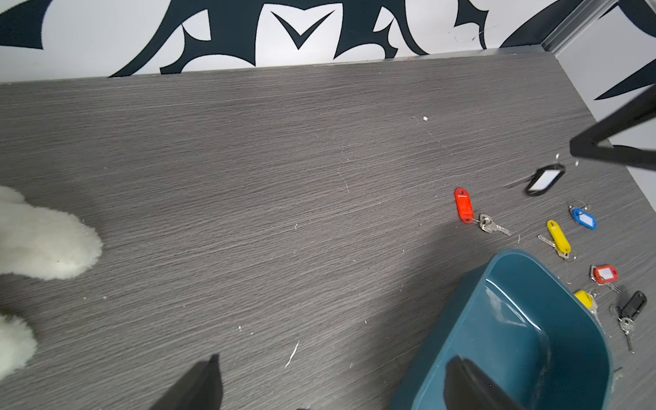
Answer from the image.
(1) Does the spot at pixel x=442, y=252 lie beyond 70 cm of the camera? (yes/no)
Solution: No
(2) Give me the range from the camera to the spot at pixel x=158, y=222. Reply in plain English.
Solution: 30.2 cm or so.
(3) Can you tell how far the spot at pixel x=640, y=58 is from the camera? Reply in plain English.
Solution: Estimated at 55.4 cm.
